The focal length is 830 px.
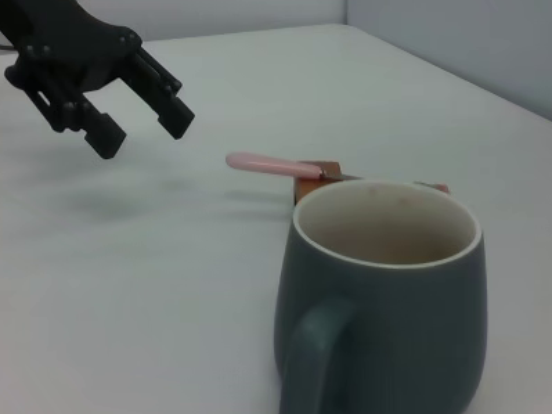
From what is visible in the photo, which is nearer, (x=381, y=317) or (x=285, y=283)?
(x=381, y=317)

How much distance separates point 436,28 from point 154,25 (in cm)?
31.8

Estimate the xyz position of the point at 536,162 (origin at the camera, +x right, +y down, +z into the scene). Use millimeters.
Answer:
(196, -34, 633)

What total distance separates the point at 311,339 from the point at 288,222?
23.2 cm

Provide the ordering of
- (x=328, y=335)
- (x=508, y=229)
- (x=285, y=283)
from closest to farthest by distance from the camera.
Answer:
(x=328, y=335), (x=285, y=283), (x=508, y=229)

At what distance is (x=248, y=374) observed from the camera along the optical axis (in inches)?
15.66

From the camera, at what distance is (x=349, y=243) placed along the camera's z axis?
39.1 centimetres

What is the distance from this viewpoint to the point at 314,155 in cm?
63.4

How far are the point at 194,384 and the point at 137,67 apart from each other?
220 mm

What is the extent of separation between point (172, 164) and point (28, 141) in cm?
12.0

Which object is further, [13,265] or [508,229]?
[508,229]

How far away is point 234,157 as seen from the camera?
523 millimetres

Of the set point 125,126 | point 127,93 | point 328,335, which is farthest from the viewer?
point 127,93

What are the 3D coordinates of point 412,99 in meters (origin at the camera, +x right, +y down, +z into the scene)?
(0.125, -0.098, 0.759)

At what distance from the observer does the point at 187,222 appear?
532 mm

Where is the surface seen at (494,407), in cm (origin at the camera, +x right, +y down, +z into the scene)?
(9.8, 9.0, 38.1)

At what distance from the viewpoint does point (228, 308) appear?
44.6cm

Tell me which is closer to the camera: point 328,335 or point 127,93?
point 328,335

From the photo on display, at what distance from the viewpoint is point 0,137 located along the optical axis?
0.65m

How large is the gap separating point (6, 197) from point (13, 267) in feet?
0.31

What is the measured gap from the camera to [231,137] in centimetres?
66.2

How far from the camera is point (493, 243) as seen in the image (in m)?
0.52

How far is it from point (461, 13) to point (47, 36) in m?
0.45
